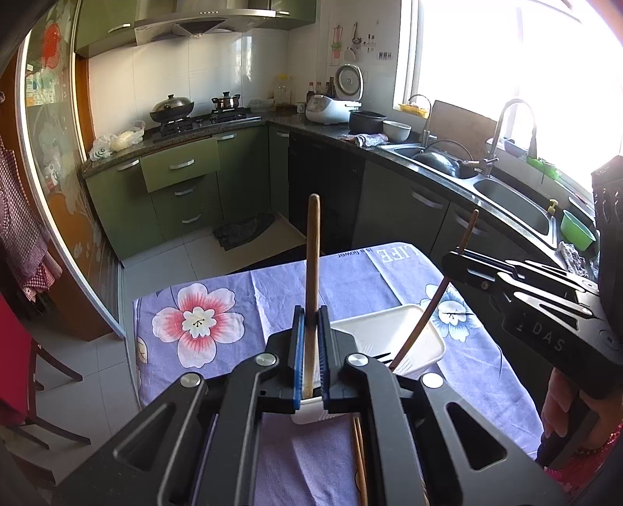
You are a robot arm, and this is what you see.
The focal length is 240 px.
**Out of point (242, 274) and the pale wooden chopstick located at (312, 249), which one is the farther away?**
Point (242, 274)

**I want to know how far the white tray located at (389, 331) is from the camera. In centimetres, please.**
20.5 cm

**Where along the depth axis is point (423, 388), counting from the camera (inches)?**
2.4 in

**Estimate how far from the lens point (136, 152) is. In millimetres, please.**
1025 mm

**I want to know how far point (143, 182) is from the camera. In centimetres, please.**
115.3 cm

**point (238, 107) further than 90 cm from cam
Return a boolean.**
True

